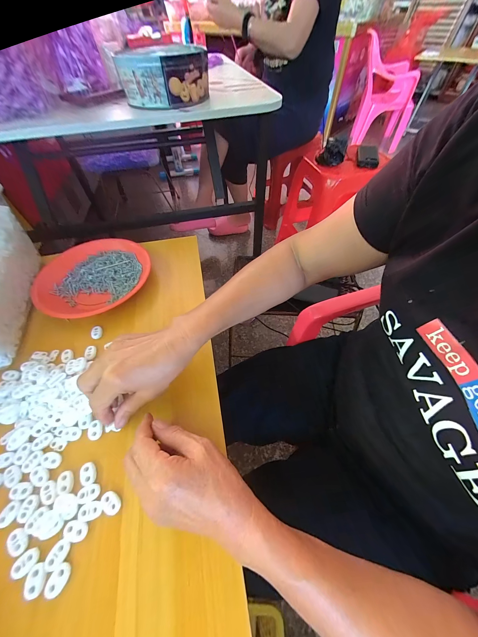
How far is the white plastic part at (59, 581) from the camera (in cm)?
20.7
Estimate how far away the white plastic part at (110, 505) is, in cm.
23.8
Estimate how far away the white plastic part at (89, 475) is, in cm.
25.4
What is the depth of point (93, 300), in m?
0.408
